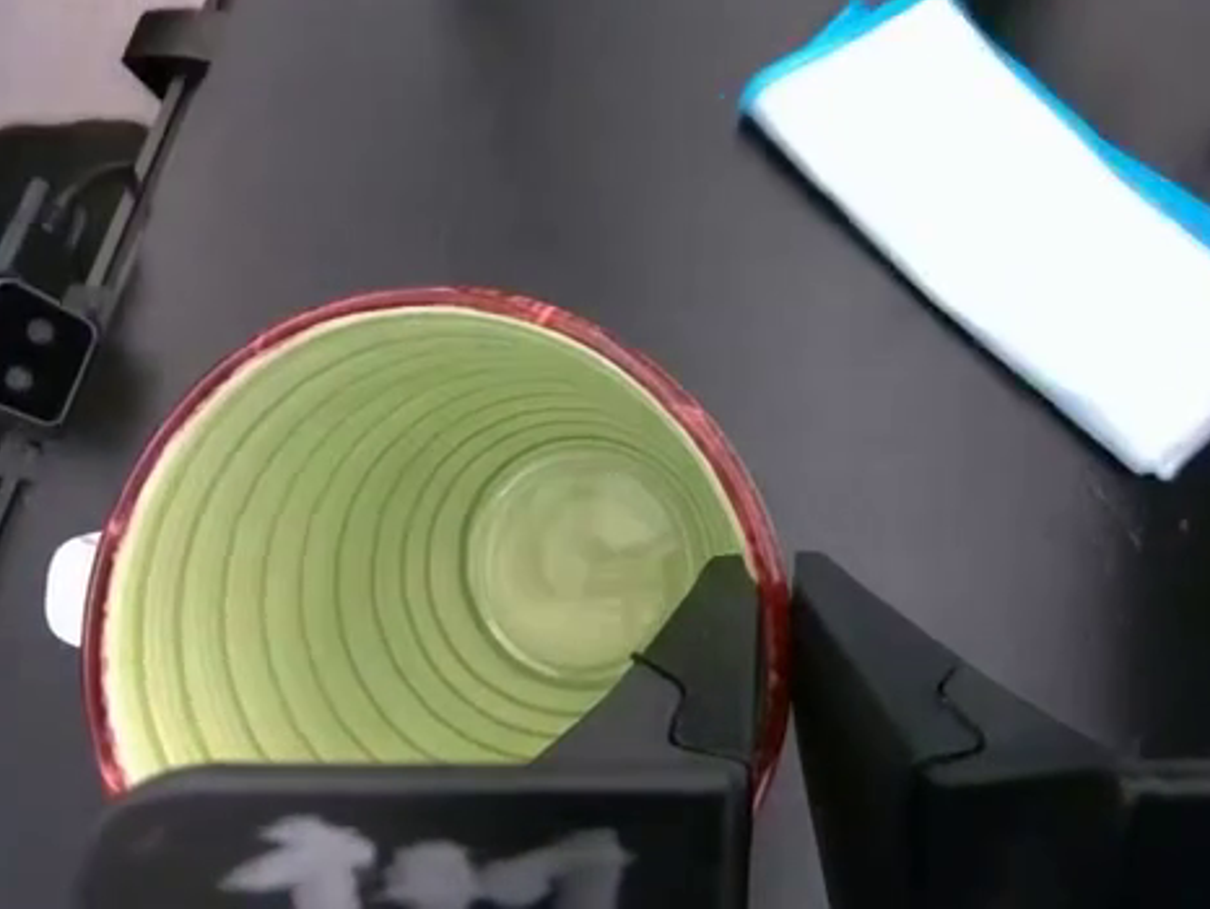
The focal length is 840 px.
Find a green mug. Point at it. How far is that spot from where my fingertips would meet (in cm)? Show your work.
Where the fingertips would meet: pixel (769, 588), depth ≈ 10.9 cm
Green mug: pixel (437, 492), depth ≈ 14.9 cm
Ahead = object depth − fingertip depth = 14.9 − 10.9 = 4.0 cm
Right of the fingertips ≈ -5.5 cm
Down from the fingertips ≈ -1.0 cm
Straight-line distance = √(ahead² + right² + down²) = √(4.0² + (-5.5)² + (-1.0)²) = 6.9 cm
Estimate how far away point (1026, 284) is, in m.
0.305
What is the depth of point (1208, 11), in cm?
35.1
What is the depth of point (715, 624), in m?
0.081
